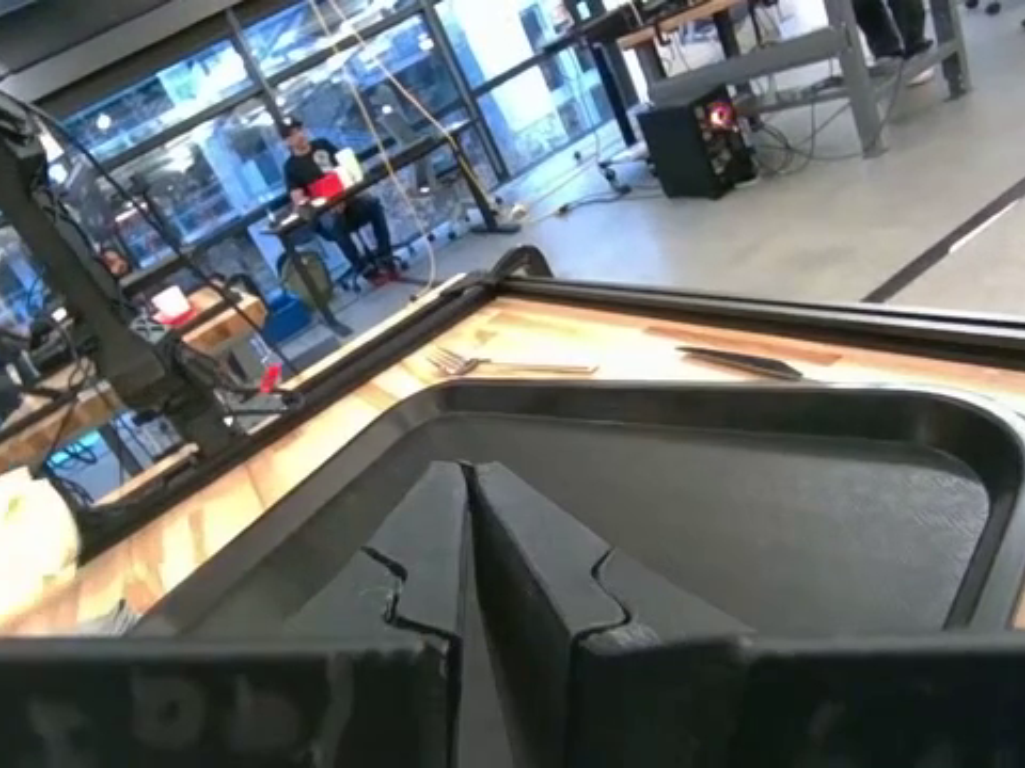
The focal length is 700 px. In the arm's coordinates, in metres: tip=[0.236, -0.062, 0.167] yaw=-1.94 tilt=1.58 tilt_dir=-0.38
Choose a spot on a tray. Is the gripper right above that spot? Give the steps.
Tray: pixel (829, 504)
Spot straight below the gripper: below the picture
Gap right in the picture ≈ 0.105 m
Gap up in the picture ≈ 0.179 m
Picture right, in the arm's axes = (cos(yaw), sin(yaw)) = (cos(-1.94), sin(-1.94)) = (-0.361, -0.933)
Picture up, in the arm's axes = (-sin(yaw), cos(yaw)) = (0.933, -0.361)
Move = gap right × picture right + gap up × picture up = 0.105 × (-0.361, -0.933) + 0.179 × (0.933, -0.361) = (0.129, -0.163) m
Target = tip + move = (0.236, -0.062) + (0.129, -0.163) = (0.365, -0.225) m
Length of the move = √(0.129² + (-0.163)²) = 0.208 m
Lined up (within 0.02 m)? 0.208 ≥ 0.02, so no
